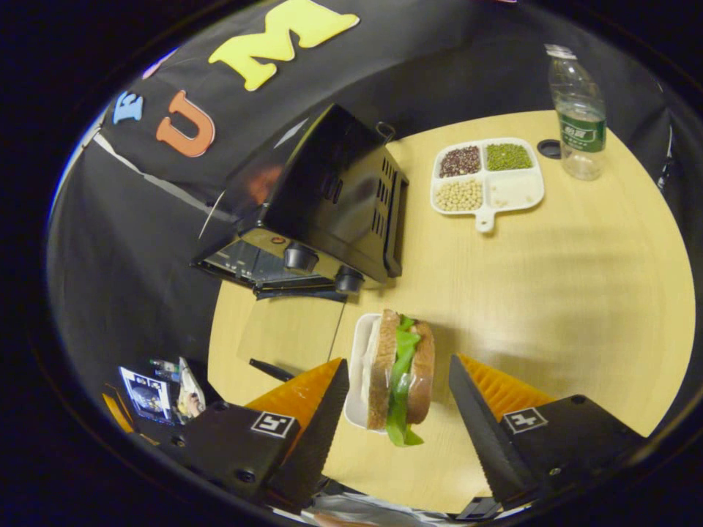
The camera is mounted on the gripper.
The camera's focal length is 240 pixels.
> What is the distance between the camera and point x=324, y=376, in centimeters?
Around 11.5 centimeters.
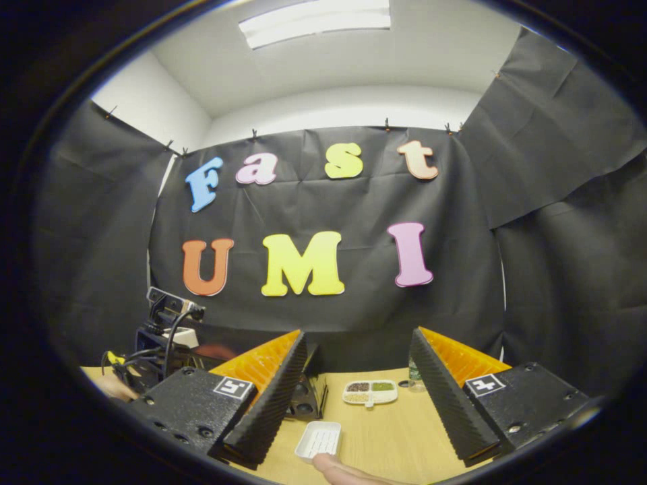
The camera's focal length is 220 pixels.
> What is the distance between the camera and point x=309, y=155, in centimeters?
Around 105.7 centimeters.
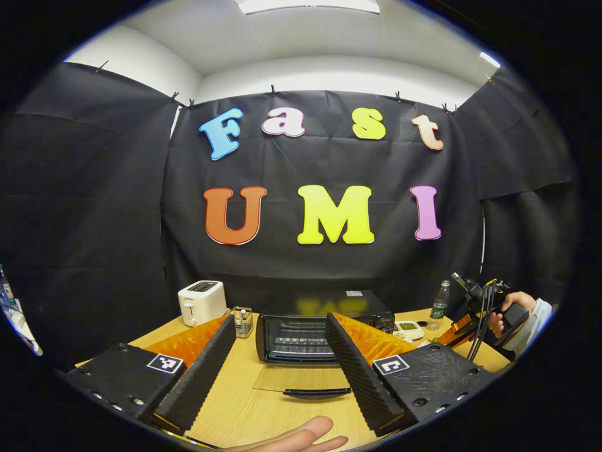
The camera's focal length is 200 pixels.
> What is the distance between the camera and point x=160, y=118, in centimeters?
Around 73.9 centimeters.
